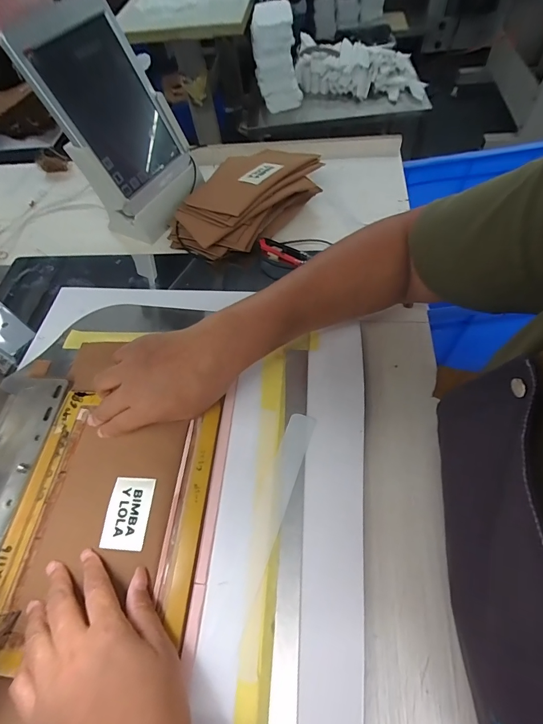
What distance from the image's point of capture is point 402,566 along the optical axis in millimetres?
292

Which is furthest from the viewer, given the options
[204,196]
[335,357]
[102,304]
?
[204,196]

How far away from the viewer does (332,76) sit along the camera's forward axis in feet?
4.567

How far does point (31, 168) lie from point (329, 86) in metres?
1.255

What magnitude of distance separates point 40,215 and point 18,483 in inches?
19.06

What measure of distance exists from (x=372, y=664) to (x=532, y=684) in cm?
12.2

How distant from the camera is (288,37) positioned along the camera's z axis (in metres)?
1.247

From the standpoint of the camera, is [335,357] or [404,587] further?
[335,357]

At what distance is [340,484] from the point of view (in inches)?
12.42

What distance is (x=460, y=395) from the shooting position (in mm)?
261

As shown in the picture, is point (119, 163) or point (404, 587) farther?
point (119, 163)

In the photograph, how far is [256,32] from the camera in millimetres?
1271

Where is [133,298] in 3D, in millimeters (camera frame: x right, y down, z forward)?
(-175, -81, 447)

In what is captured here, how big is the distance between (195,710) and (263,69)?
68.19 inches

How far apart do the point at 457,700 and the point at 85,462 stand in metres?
0.351

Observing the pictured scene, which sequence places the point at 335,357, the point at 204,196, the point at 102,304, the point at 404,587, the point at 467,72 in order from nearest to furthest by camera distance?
the point at 404,587 < the point at 335,357 < the point at 102,304 < the point at 204,196 < the point at 467,72

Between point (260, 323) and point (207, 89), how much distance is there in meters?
1.817

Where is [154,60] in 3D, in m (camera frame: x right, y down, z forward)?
(-0.635, -1.645, 1.921)

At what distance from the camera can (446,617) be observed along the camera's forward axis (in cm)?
27.2

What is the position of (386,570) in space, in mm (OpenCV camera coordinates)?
(95, 172, 290)

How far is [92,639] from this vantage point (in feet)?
0.745

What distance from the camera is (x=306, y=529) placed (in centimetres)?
29.5
